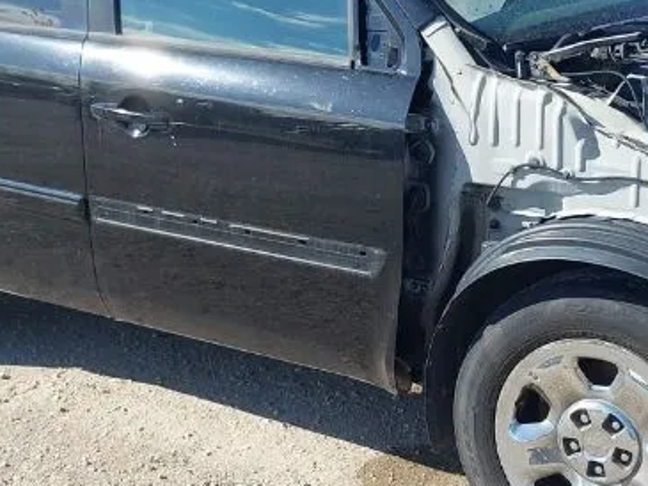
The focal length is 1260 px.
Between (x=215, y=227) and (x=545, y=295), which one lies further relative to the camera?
(x=215, y=227)

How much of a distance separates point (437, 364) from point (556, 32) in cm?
103

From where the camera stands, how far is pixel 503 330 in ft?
10.8

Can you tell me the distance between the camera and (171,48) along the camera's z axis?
3839 millimetres

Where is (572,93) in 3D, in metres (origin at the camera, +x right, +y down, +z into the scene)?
(0.64, -0.38, 3.19)

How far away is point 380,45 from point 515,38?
0.40 meters

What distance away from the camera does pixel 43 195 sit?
4.20 metres

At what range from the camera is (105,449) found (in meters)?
4.30

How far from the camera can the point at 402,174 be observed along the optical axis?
11.1 ft

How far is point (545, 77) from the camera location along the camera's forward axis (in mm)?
3266

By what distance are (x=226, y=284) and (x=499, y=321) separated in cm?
94

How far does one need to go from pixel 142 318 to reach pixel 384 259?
105 centimetres

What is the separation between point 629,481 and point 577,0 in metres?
1.51

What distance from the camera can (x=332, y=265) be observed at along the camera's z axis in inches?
142

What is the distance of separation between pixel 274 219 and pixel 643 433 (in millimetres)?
1210

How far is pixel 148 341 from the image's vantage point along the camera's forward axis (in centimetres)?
517

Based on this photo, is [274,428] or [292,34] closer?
[292,34]

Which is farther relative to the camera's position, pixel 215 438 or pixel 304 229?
pixel 215 438

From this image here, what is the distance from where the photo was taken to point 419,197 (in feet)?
11.3

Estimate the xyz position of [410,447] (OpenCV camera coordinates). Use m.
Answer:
(0.29, 0.66, 4.15)

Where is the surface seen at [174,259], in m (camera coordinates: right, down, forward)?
(-0.46, 0.05, 3.96)
